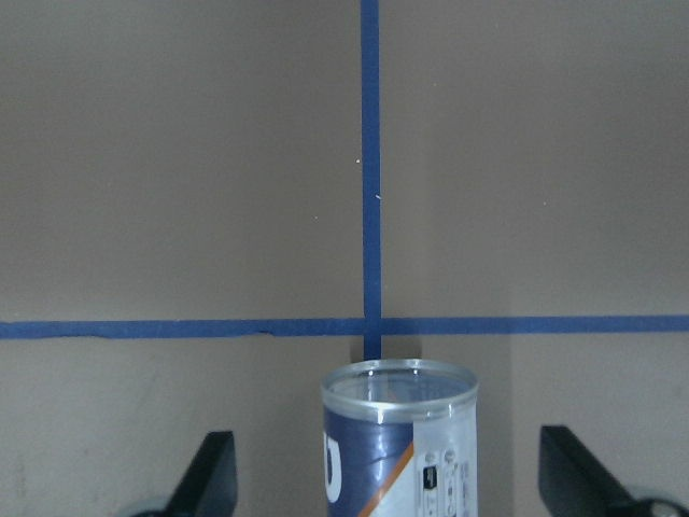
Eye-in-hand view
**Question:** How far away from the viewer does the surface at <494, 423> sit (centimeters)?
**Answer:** Somewhere near 29.3 centimeters.

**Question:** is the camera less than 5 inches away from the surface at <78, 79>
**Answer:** No

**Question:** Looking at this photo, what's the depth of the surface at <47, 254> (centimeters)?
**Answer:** 27.1 centimeters, roughly.

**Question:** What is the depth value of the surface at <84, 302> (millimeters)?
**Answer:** Roughly 274 millimeters from the viewpoint.

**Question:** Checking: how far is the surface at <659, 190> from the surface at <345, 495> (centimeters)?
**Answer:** Around 24.3 centimeters.

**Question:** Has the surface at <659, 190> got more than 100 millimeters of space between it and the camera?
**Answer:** Yes

